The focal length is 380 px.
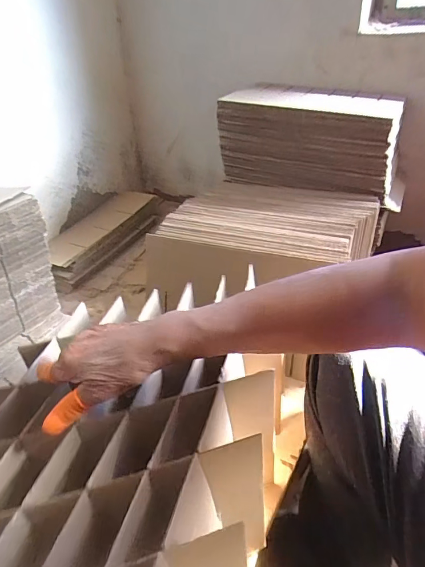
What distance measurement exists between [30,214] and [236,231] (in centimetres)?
34.4

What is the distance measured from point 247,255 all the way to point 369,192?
30.6cm

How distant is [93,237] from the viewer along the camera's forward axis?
3.355 feet

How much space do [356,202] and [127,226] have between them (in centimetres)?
63.0

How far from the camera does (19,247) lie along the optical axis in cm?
55.3

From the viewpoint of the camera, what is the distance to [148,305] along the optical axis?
1.772 ft

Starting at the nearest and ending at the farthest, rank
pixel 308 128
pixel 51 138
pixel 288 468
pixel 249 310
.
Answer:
pixel 249 310 < pixel 288 468 < pixel 308 128 < pixel 51 138

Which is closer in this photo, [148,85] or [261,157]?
[261,157]

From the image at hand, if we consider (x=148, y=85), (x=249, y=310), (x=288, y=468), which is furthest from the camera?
(x=148, y=85)

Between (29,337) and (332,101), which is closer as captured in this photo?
(29,337)

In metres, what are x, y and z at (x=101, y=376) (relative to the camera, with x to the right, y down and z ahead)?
(-0.094, 0.079, 0.326)

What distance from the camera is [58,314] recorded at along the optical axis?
69.1 centimetres

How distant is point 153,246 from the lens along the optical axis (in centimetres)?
70.2

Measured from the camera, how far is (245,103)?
815mm

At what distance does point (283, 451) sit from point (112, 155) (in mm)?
989

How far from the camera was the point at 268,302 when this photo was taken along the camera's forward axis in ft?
1.067

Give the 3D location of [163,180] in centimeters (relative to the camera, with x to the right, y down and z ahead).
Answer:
(-16.8, -34.9, 130.5)

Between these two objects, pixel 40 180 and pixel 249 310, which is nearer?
pixel 249 310

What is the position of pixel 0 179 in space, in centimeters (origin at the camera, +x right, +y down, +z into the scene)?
(-58.5, -28.6, 106.0)

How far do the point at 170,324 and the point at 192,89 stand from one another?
0.948m

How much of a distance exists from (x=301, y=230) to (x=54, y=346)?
450mm

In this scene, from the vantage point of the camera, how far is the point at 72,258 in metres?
0.956

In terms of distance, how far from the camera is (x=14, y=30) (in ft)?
2.624
